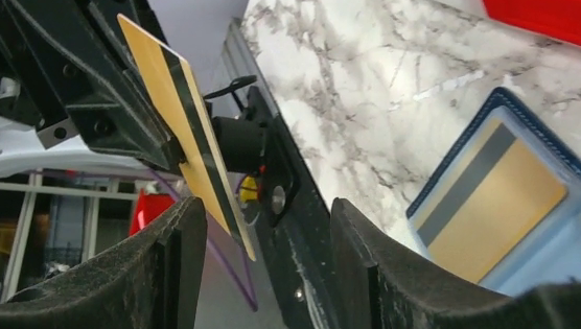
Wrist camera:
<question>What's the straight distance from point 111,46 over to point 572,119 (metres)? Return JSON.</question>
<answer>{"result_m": 0.205}</answer>
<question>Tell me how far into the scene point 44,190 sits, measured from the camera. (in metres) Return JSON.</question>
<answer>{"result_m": 2.635}</answer>
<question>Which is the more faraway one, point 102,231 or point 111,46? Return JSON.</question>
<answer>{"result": "point 102,231"}</answer>
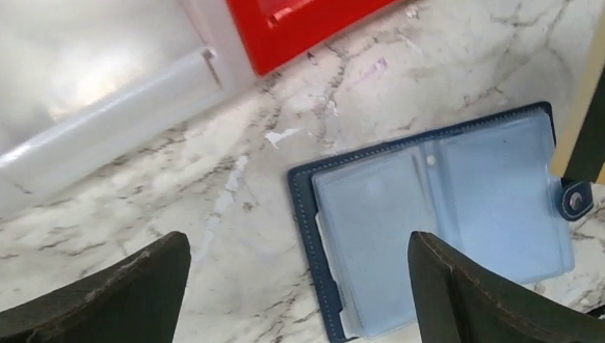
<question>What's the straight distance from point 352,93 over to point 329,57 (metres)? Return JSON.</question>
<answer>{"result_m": 0.022}</answer>
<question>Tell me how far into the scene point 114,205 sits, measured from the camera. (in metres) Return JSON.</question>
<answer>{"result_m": 0.225}</answer>
